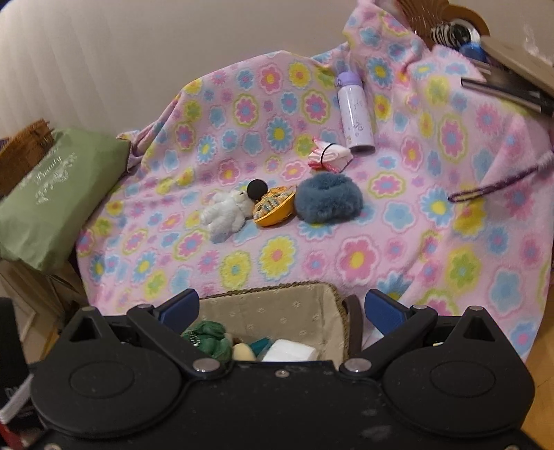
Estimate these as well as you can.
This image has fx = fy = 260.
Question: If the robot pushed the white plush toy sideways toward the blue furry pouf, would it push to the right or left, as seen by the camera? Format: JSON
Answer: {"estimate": "right"}

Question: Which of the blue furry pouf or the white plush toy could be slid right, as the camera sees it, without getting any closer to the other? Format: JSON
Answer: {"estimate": "the blue furry pouf"}

